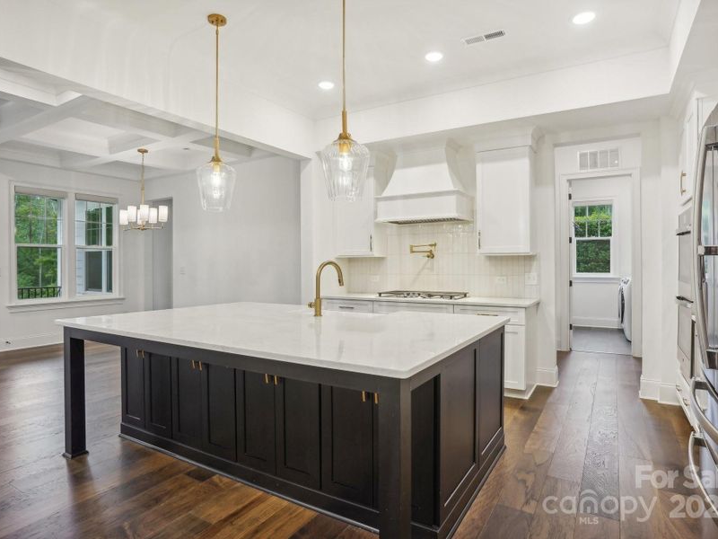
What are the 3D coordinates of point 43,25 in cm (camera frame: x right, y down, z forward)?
(-193, -149, 280)

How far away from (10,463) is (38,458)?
0.45ft

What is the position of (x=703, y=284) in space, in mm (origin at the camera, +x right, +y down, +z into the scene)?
(1237, 53, 1628)

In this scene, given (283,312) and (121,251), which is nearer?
(283,312)

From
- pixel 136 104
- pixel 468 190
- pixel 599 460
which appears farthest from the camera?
pixel 468 190

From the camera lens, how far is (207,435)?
8.69ft

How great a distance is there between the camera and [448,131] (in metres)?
4.32

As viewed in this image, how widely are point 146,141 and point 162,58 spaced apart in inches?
93.6

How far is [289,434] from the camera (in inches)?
90.7

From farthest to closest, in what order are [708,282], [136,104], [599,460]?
[136,104]
[599,460]
[708,282]

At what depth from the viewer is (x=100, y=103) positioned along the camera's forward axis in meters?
4.01

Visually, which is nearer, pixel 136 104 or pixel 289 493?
pixel 289 493

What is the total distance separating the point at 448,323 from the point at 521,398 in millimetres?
1972

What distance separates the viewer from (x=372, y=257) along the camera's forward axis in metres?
5.33

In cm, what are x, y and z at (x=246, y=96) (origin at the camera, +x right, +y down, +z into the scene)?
(-107, -164, 432)

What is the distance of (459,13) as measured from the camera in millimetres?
3016

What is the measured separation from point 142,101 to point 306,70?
4.48 ft

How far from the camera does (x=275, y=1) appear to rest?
290cm

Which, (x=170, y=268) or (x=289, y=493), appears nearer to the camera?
(x=289, y=493)

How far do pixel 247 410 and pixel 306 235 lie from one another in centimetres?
301

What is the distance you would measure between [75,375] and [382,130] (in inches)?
134

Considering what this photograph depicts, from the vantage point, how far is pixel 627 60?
3.53 metres

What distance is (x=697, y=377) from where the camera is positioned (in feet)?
6.56
